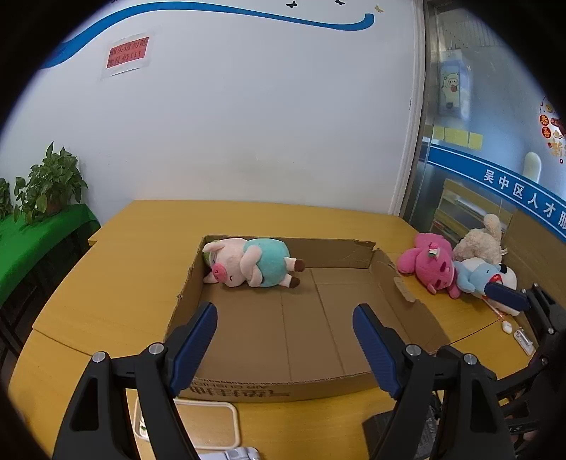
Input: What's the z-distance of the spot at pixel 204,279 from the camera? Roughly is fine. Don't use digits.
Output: Forty-three centimetres.
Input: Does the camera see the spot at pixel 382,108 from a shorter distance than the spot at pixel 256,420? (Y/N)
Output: N.
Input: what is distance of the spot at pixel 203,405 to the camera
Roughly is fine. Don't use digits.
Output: Twenty-two centimetres.
